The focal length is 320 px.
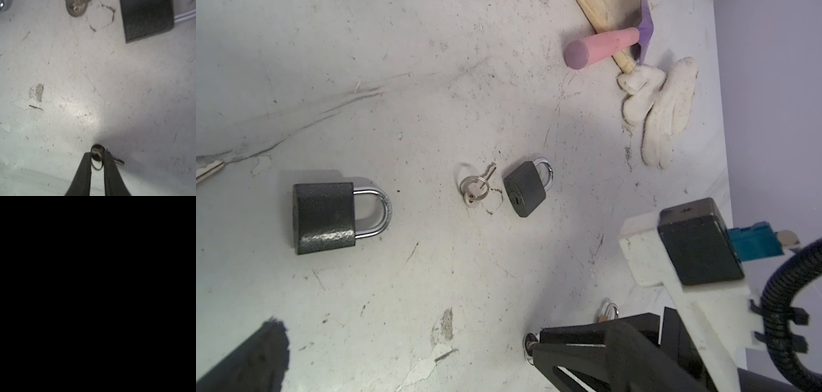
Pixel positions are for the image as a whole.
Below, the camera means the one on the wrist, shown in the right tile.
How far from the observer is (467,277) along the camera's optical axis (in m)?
0.22

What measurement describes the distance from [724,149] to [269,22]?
0.71m

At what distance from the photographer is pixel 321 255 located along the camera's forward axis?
156 mm

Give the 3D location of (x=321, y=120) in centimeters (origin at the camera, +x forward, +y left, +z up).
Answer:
(15.6, 10.1, 3.7)

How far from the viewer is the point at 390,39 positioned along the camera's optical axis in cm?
18.6

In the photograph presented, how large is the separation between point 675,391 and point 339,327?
0.494ft

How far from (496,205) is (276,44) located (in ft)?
0.56

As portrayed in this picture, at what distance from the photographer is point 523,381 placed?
0.26m

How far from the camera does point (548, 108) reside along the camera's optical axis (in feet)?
0.97

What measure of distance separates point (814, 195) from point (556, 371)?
60.6 centimetres

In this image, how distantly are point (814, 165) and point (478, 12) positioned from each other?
64.6 centimetres

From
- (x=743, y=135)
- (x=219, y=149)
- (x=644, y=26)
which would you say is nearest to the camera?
(x=219, y=149)

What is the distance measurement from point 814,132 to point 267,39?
2.570 ft

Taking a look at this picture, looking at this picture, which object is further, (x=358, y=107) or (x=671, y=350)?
(x=671, y=350)

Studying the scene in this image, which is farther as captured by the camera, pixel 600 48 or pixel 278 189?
pixel 600 48

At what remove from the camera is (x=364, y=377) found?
172 mm

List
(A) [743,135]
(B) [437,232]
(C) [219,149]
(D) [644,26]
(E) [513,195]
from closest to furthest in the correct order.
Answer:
(C) [219,149], (B) [437,232], (E) [513,195], (D) [644,26], (A) [743,135]

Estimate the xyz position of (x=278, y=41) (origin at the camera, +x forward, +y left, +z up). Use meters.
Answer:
(0.141, 0.118, 0.074)

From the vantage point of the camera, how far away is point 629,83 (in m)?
0.39

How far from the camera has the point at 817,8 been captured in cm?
62.0

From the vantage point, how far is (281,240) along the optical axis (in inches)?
5.63

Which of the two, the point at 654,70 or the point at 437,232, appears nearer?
the point at 437,232

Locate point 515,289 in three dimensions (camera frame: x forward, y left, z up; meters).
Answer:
(0.257, -0.002, -0.065)
